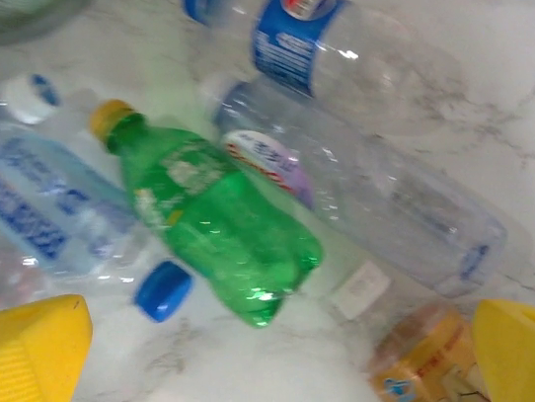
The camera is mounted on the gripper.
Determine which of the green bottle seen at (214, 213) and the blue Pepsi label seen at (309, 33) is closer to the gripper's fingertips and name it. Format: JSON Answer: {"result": "green bottle"}
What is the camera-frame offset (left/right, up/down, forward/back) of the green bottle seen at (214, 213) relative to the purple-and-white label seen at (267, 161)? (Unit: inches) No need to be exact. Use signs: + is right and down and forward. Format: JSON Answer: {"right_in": -1, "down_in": 1, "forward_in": 0}
